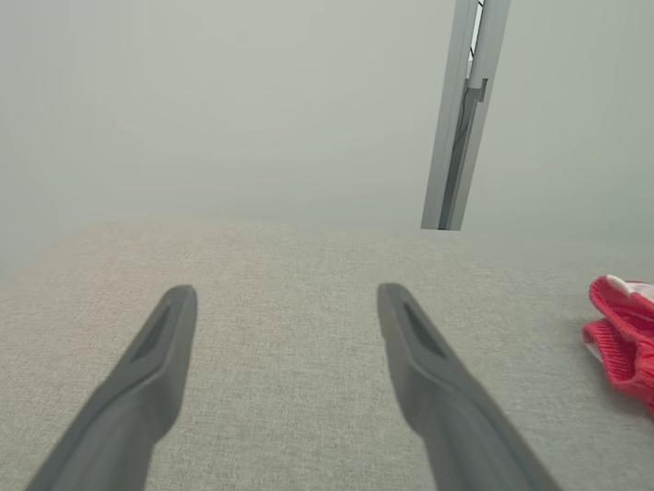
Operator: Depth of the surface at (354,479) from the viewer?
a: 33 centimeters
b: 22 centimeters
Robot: b
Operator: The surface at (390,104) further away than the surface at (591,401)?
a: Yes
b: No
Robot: a
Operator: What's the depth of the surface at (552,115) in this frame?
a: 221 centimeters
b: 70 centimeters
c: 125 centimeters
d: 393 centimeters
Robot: b
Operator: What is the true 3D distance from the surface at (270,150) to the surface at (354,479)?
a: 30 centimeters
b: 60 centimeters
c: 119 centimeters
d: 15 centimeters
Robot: b
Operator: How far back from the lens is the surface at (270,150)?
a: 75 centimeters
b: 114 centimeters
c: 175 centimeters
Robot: a
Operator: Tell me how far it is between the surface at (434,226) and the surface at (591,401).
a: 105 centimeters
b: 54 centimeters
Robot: b
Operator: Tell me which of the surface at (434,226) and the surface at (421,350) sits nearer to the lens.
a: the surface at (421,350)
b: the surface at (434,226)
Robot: a
